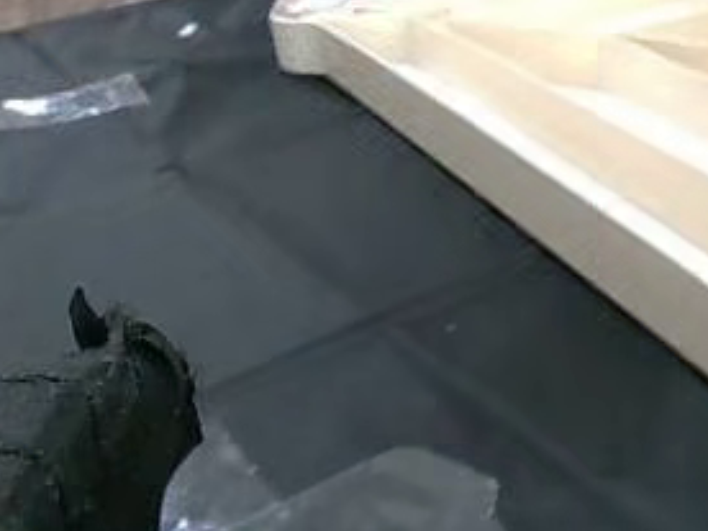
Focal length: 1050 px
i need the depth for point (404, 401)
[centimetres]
The scene depth at point (404, 401) is 33 cm.
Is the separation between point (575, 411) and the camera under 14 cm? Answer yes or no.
No.
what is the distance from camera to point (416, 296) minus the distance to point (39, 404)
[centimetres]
The camera's distance to point (416, 296) is greater than its distance to point (39, 404) by 30 cm.
